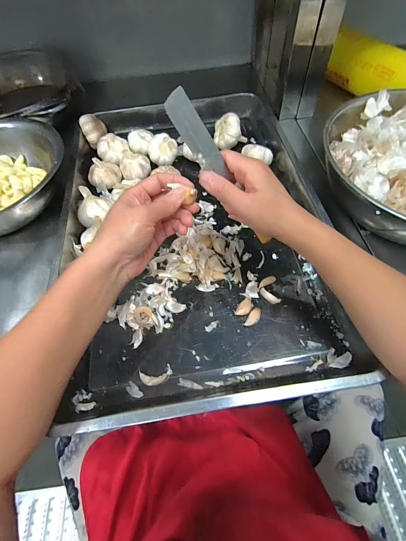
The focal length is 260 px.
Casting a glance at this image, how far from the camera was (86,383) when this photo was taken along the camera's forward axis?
318 mm

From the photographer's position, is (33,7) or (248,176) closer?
(248,176)

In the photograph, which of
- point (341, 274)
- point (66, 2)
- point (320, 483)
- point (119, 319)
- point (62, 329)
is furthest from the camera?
point (66, 2)

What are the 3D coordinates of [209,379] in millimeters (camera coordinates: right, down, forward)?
(8, 132, 315)

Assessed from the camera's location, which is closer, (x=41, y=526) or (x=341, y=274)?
(x=341, y=274)

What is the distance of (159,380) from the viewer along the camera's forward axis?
0.31 metres

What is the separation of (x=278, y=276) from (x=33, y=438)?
0.33m

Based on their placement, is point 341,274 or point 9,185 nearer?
point 341,274

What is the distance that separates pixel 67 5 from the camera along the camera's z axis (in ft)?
3.00

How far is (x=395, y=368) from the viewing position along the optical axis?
253 mm

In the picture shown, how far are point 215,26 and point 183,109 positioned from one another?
102.0 centimetres

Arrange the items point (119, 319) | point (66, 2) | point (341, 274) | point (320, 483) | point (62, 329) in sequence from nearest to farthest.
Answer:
point (62, 329), point (341, 274), point (119, 319), point (320, 483), point (66, 2)

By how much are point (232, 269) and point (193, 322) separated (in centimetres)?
10.0

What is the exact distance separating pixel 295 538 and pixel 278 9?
3.225ft

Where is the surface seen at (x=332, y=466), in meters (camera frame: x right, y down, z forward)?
(0.240, 0.364, 0.483)

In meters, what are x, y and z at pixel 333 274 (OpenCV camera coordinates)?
(0.135, 0.004, 0.269)

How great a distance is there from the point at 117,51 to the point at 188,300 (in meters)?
1.15

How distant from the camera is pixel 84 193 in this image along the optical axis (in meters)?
0.42

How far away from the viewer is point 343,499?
1.459 ft

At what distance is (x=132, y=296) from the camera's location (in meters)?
0.37

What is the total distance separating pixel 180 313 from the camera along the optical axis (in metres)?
0.36

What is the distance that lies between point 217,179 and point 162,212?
67 mm

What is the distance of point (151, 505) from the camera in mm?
462
